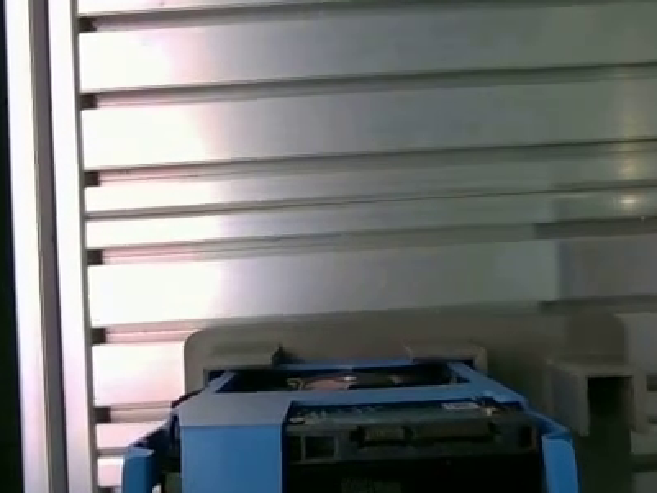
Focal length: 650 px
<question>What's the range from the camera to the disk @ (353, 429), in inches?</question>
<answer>Around 6.7in</answer>
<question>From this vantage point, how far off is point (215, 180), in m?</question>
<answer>Around 0.329m</answer>
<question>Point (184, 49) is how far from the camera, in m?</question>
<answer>Around 0.331m</answer>
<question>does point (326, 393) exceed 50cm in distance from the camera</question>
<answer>Nope</answer>
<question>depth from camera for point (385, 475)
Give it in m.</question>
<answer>Around 0.168m</answer>
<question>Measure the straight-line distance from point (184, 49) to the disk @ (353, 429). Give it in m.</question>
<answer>Around 0.233m</answer>
